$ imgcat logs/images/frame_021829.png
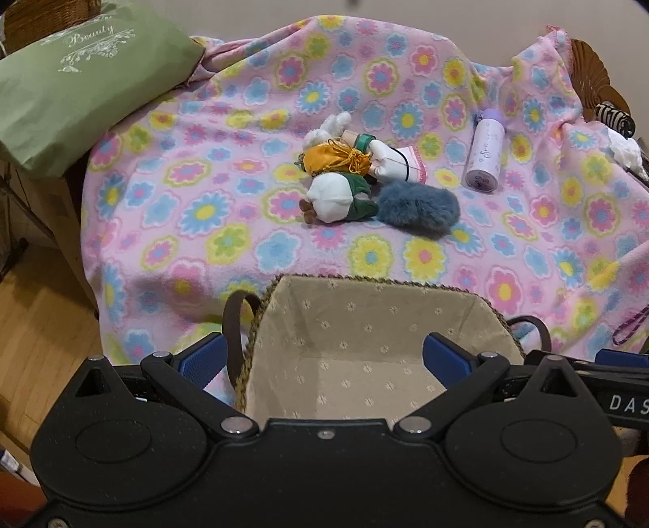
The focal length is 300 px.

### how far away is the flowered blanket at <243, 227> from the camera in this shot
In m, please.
0.338 metres

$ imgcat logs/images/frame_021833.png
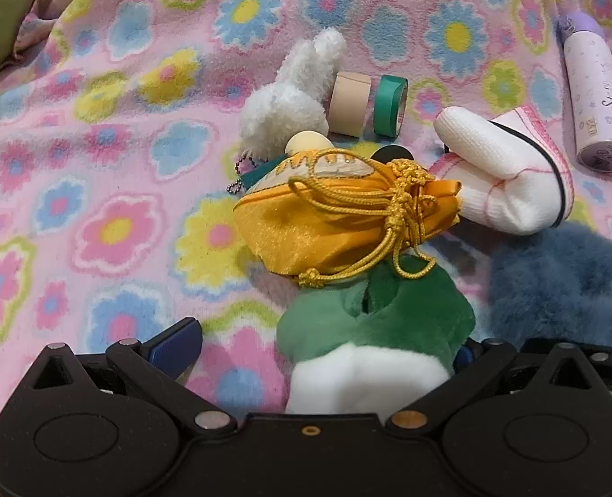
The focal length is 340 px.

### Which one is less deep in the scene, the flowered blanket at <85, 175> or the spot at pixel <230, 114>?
the flowered blanket at <85, 175>

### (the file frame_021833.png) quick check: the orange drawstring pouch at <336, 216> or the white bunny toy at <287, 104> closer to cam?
the orange drawstring pouch

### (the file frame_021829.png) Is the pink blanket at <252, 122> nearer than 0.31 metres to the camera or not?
no

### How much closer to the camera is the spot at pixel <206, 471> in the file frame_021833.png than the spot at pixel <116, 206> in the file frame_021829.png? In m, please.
0.311 metres

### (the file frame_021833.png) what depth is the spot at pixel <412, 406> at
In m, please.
0.063 metres

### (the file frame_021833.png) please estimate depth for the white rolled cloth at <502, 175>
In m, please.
0.127 metres

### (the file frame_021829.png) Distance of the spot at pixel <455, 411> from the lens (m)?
0.062 metres

